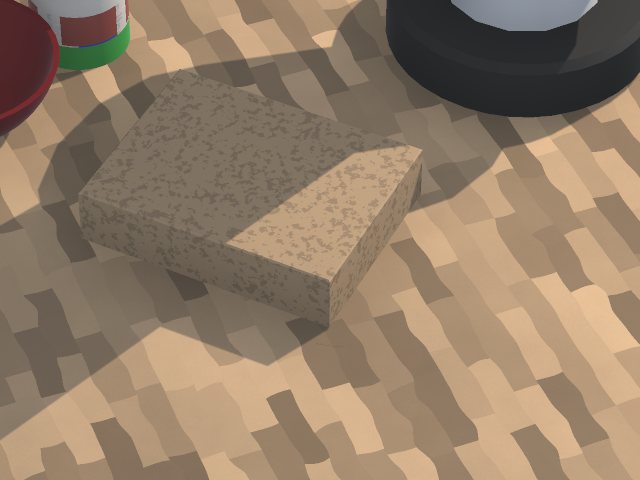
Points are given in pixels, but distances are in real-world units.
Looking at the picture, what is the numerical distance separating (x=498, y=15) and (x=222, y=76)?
14.4 centimetres

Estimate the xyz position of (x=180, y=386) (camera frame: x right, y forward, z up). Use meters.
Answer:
(-0.063, 1.247, -0.066)

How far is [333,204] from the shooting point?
1.288 meters

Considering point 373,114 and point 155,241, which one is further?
point 373,114

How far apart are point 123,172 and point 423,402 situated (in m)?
0.185

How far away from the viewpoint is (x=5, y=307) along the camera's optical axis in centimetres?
128.2

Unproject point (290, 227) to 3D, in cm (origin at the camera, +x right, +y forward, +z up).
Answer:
(-1.4, 127.7, 0.6)

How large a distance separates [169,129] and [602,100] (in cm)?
22.2

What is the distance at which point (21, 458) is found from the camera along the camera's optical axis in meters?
1.216

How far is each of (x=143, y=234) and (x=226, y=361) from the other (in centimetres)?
7.8

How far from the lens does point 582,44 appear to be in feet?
4.480

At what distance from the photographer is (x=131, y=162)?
1.308 metres

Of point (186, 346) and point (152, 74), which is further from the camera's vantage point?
point (152, 74)

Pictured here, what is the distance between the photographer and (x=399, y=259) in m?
1.306

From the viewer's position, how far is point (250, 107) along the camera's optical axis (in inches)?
52.63

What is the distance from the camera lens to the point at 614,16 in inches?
54.37

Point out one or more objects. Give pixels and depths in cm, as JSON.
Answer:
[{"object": "box", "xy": [252, 196], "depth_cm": 129.2}]
